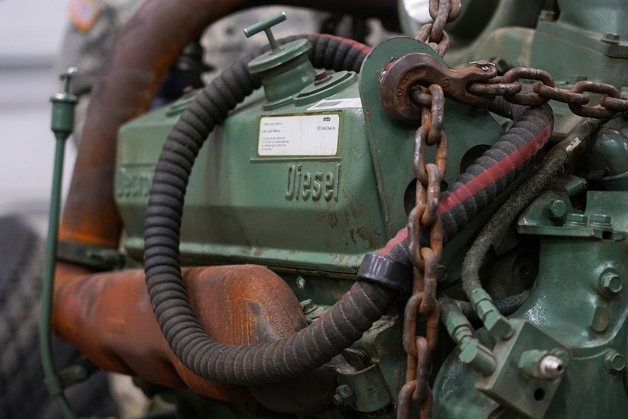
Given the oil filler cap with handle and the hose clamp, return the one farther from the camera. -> It would be the oil filler cap with handle.
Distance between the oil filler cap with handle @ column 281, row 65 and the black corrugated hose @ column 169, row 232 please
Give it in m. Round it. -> The distance is about 0.2 meters.
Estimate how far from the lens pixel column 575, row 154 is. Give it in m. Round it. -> 1.2 meters.
